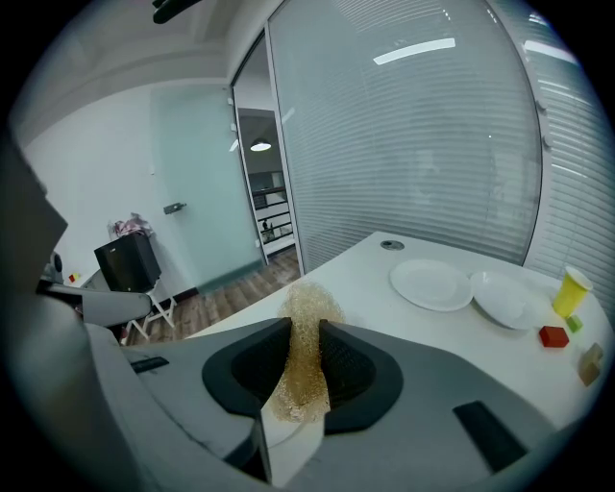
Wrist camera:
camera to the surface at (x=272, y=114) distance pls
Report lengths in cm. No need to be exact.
Close to 176 cm.
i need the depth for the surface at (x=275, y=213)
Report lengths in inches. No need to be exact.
About 89 in from the camera.
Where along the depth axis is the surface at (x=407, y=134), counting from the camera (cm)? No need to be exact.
Approximately 33 cm.
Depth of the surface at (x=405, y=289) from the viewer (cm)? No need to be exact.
Looks like 21 cm.
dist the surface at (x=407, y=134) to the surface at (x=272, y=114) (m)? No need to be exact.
Somewhere around 2.34 m.
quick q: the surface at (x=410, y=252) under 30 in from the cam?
yes
